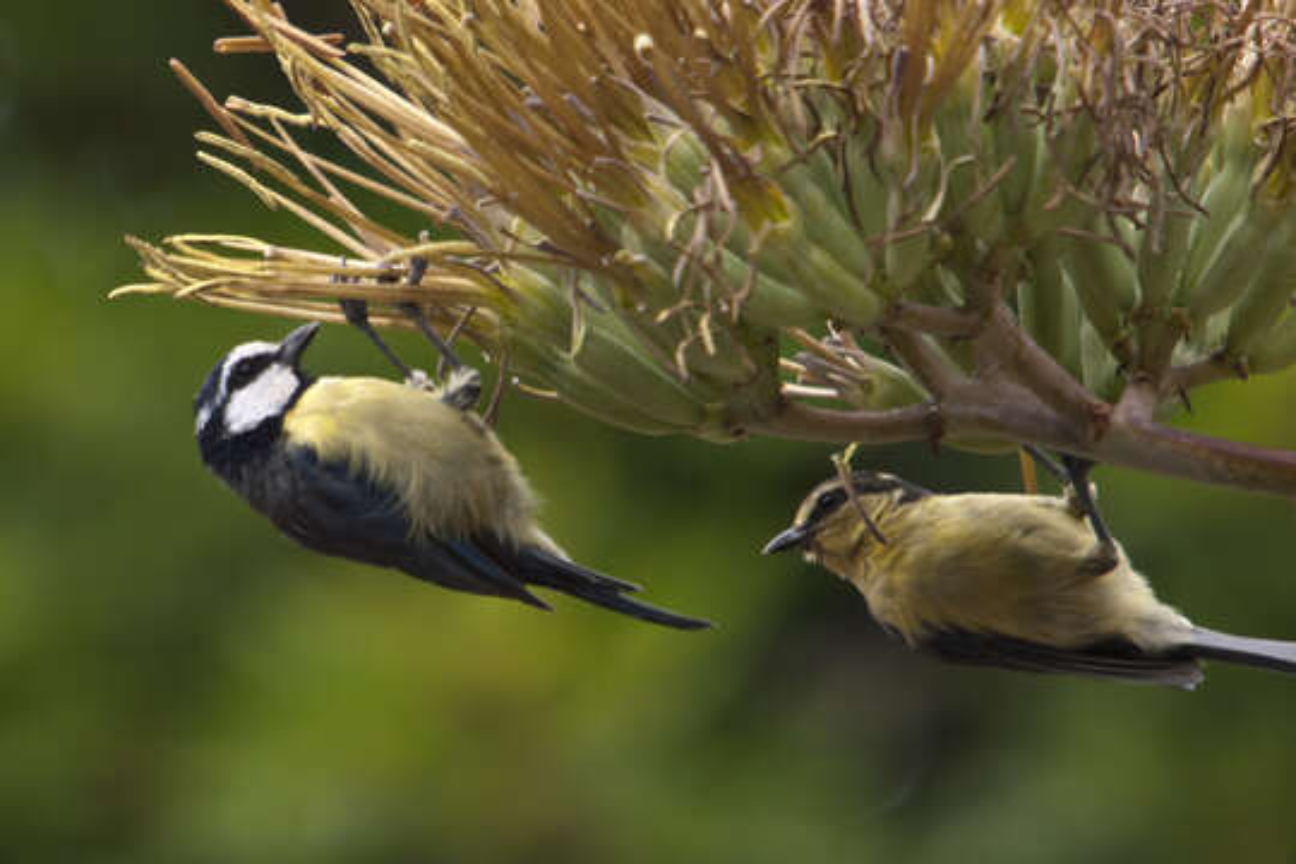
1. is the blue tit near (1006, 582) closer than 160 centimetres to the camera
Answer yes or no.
Yes
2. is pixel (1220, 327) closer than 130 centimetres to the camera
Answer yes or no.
Yes
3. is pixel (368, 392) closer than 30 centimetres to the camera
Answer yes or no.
No
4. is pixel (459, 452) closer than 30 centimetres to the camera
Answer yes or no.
No
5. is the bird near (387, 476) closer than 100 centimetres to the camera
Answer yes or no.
Yes
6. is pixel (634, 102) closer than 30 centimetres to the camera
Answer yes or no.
No
